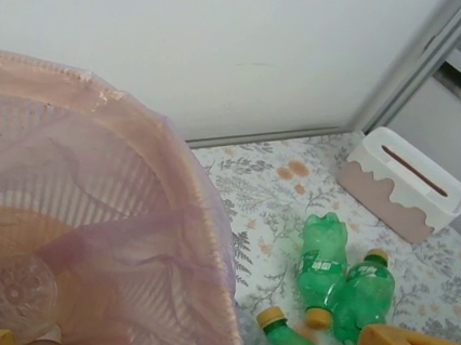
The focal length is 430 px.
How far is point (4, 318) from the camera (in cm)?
28.8
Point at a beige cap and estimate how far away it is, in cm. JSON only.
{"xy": [318, 319], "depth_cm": 51.4}
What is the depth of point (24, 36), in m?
0.47
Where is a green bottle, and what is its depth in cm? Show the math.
Pixel: (324, 255)
Opposite edges: (299, 267), (344, 273)
Size in pixels = sqrt((344 - 299)^2 + (273 - 267)^2) = 45 px
Actual size ≈ 5.5 cm
Depth = focal length * actual size / size in pixels = 430 * 5.5 / 45 = 52.6 cm
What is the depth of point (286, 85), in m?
0.77
